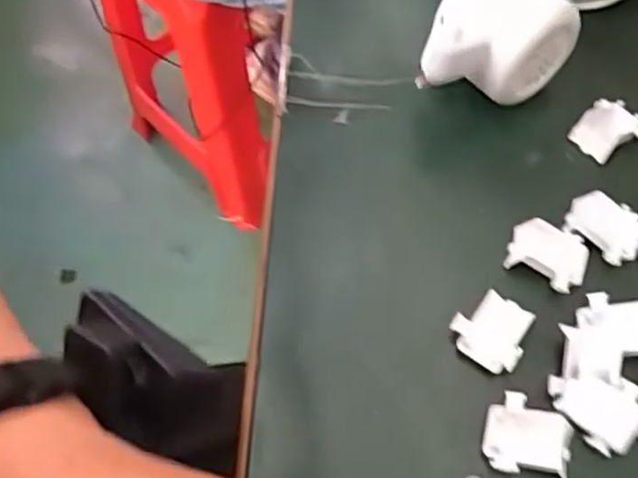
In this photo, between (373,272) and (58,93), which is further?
(58,93)

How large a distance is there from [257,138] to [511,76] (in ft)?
2.414

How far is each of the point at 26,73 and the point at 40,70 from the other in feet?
0.107

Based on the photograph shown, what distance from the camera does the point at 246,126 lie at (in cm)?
101.7

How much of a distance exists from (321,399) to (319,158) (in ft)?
0.402

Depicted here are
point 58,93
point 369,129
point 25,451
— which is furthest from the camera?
point 58,93

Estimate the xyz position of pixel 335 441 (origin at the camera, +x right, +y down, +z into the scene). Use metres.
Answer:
(0.007, 0.081, 0.267)

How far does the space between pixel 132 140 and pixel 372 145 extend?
110.3 cm

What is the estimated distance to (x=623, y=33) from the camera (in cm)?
38.6

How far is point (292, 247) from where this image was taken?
0.305m

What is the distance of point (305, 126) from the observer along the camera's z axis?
1.120 ft

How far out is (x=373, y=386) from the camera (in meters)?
0.279

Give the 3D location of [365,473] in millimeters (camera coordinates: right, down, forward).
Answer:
(19, 91, 260)

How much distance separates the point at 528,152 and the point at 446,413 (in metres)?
0.141

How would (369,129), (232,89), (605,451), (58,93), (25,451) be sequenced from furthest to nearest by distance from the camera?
1. (58,93)
2. (232,89)
3. (369,129)
4. (605,451)
5. (25,451)

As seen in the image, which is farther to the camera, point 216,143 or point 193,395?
point 216,143

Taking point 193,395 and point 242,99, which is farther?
point 242,99

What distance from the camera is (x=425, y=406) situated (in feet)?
0.896

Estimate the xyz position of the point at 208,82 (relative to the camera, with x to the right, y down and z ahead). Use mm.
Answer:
(-154, -222, 947)

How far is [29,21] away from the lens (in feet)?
5.271

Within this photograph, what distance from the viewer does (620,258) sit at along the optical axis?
29.1cm

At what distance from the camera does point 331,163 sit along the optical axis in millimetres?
334

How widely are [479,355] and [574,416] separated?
0.143 ft
